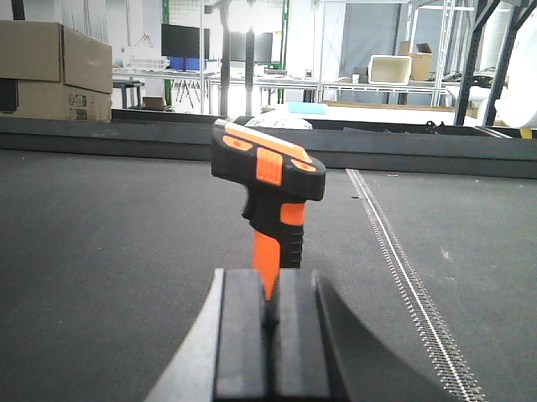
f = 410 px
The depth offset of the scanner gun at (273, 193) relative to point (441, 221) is -32.2 centimetres.
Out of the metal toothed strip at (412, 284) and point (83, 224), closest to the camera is the metal toothed strip at (412, 284).
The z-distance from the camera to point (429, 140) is 93.9 centimetres.
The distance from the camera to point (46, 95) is 98.3 centimetres.
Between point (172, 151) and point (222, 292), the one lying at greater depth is point (172, 151).
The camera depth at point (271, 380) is 8.3 centimetres.
